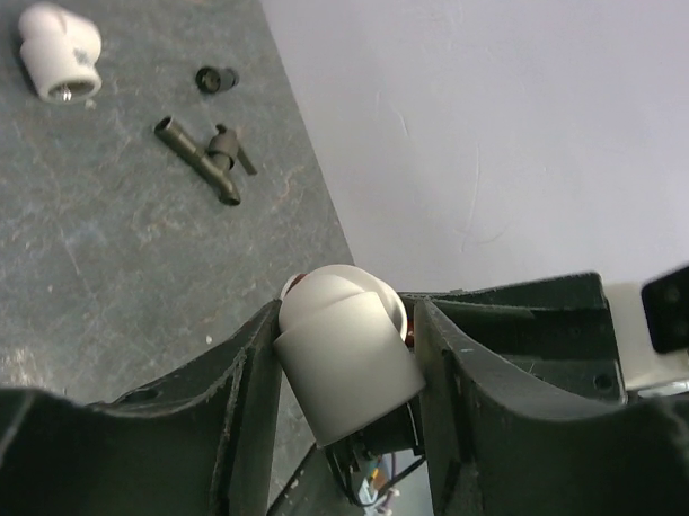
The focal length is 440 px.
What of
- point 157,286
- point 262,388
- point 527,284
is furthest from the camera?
point 157,286

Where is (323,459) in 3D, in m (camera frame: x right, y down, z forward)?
(-0.023, 0.215, 0.471)

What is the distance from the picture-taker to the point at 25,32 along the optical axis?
28.1 centimetres

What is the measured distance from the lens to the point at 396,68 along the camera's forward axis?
2.588ft

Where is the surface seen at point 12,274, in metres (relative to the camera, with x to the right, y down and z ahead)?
(-0.178, 0.009, 0.241)

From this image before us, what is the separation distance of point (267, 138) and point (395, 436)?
433 mm

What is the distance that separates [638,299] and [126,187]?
0.353 meters

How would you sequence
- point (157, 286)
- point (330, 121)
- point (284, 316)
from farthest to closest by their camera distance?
point (330, 121), point (157, 286), point (284, 316)

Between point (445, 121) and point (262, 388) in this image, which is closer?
point (262, 388)

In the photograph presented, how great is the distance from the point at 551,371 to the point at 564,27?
0.695m

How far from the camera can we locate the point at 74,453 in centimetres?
4.2

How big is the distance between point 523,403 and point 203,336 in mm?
333

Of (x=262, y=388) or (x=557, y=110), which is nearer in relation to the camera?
(x=262, y=388)

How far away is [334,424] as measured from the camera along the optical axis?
0.118m

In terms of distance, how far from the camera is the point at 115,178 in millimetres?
332

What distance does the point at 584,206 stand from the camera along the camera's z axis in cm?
73.0

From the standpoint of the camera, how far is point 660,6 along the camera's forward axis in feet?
2.169

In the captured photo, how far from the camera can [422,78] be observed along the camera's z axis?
0.779 metres

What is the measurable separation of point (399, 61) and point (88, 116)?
596 millimetres

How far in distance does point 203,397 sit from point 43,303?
22.9 centimetres

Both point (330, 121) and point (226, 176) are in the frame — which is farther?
point (330, 121)

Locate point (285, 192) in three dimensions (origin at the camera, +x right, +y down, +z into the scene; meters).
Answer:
(-0.082, -0.093, 0.625)

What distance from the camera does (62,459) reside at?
40mm
